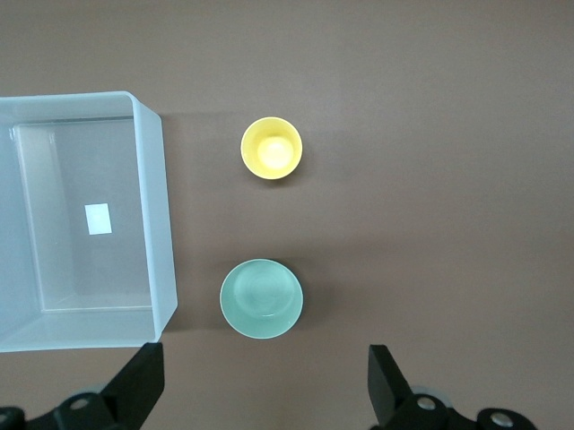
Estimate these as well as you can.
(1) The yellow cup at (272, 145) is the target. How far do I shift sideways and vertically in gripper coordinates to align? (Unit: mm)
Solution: The in-plane displacement from the gripper axis to the yellow cup at (272, 145) amounts to 16 millimeters left and 139 millimeters up.
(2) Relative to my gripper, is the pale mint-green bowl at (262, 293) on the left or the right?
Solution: Left, as far as I can tell.
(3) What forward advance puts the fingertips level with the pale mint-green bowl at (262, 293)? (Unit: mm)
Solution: Roughly 374 millimeters.
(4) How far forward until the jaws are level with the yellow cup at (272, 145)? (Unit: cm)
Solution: Roughly 35.9 centimeters ahead of the tips.
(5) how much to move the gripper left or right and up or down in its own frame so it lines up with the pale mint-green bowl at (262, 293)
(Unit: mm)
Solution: It's 33 millimeters left and 88 millimeters down in the gripper's frame.
